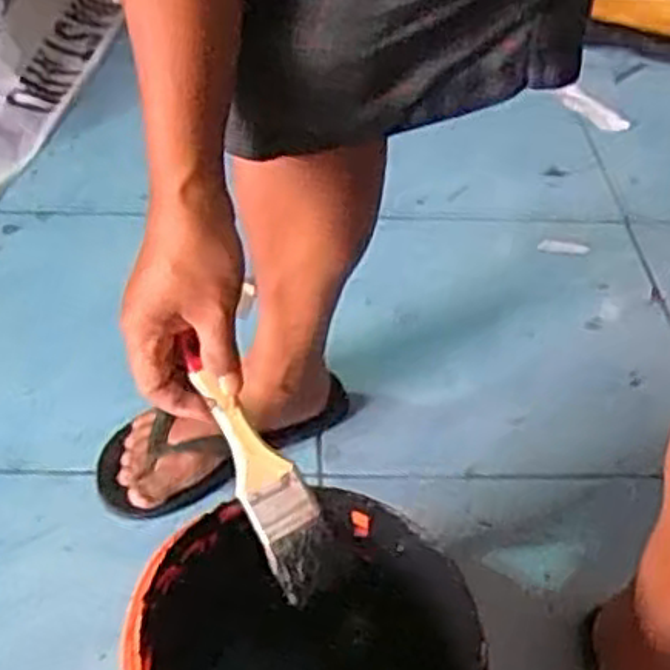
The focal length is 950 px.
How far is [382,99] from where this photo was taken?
1.821ft

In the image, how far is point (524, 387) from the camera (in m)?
0.992

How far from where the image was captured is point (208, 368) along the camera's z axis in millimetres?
535

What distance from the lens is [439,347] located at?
3.382 feet

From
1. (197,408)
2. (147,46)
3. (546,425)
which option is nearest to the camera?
(147,46)

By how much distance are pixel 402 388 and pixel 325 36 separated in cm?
55.1

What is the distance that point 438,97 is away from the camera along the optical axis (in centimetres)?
56.1

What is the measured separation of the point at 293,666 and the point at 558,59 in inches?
18.45

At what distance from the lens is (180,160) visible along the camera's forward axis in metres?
0.486

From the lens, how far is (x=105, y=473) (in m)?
0.851

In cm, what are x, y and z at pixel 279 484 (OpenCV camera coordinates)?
(-3.3, 8.6, 55.3)

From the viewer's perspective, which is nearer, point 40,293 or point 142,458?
point 142,458

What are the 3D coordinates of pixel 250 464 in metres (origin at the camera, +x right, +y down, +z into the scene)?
(-0.049, 0.074, 0.549)

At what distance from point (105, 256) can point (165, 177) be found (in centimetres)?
59.7

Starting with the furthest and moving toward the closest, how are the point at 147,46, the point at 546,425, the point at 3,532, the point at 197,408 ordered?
the point at 546,425, the point at 3,532, the point at 197,408, the point at 147,46

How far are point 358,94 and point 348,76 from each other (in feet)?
0.040

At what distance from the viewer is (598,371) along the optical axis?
0.985 m

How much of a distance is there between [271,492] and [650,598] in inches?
11.20

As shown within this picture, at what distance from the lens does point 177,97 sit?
0.472 m

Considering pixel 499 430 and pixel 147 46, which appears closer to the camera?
pixel 147 46

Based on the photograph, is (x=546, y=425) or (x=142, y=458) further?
(x=546, y=425)

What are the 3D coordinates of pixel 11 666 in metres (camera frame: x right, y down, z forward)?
(-0.253, 0.257, 0.737)

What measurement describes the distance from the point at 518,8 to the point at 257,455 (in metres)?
0.299
